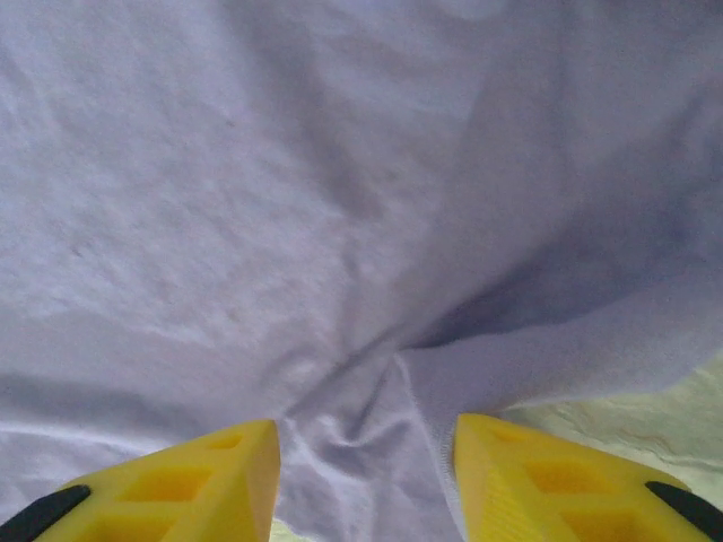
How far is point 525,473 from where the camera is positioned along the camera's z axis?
0.068 metres

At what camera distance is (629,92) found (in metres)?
0.125

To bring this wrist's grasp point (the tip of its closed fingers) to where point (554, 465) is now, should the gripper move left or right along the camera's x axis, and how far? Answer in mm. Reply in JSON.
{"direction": "right", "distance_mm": 30}

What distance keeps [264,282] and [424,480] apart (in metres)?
0.102

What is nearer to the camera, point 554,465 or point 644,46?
point 554,465

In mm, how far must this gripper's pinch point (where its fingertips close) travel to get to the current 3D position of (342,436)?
85

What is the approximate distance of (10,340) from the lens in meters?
0.174

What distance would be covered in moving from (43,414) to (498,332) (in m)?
0.188

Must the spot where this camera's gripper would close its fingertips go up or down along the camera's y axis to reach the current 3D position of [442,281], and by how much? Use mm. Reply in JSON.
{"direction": "up", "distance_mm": 32}

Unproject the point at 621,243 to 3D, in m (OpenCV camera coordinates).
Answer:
(0.082, -0.009, 0.139)

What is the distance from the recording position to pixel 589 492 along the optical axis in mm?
62

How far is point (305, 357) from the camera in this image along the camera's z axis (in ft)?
0.534

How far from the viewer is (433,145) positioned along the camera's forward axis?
0.135 meters

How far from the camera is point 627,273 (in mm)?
142

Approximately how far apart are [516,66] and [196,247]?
11.8 centimetres

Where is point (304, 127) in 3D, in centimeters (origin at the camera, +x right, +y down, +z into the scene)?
(-1.8, -4.5, 13.7)

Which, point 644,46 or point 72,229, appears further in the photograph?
point 72,229

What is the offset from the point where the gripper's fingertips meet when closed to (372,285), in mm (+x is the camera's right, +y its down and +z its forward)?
(2, -31, 58)

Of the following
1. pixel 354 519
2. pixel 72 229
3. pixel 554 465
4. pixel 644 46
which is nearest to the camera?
pixel 554 465

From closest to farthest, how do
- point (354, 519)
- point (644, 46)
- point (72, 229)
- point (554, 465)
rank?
point (554, 465), point (644, 46), point (72, 229), point (354, 519)

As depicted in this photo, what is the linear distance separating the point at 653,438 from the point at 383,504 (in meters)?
0.106

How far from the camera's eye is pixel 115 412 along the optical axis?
179mm

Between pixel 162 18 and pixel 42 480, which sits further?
pixel 42 480

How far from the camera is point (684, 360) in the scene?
143mm

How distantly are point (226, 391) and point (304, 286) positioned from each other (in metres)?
0.055

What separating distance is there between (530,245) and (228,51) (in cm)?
11.1

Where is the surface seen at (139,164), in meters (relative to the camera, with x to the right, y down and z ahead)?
(-0.075, -0.036, 0.146)
